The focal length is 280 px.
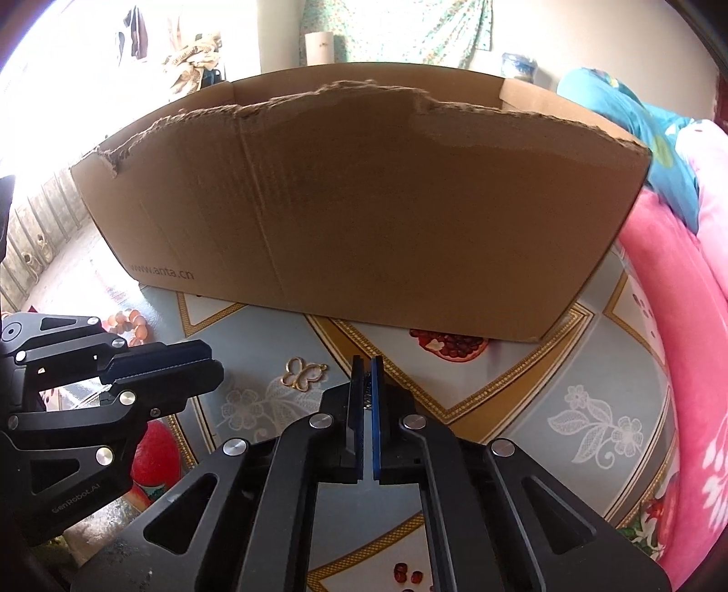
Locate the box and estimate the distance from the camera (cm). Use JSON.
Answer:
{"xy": [364, 205], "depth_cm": 8.8}

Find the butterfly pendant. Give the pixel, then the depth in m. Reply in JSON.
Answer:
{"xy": [303, 373], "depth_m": 0.129}

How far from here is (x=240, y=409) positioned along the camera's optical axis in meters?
0.12

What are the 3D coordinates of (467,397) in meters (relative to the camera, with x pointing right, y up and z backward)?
(0.045, -0.046, -0.120)

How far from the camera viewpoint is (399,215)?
0.291 feet

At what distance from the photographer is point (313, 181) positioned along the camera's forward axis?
8.3cm

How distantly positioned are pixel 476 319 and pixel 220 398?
130mm

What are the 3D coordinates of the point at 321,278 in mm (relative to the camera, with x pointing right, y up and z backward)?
(-22, 10, -121)

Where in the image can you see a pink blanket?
(683, 318)

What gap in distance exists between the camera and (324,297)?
132 mm

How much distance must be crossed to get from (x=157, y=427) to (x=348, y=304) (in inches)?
4.86

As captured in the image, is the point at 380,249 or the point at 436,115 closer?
the point at 436,115

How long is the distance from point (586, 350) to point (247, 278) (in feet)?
0.61

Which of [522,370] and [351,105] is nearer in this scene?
[351,105]

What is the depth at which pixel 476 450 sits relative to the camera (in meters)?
0.07

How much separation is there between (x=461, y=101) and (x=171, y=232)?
0.26 metres

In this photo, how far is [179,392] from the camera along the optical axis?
9.1 cm

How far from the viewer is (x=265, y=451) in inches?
2.76

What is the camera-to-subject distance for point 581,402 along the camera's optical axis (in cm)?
10.4

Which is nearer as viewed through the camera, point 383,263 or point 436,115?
point 436,115
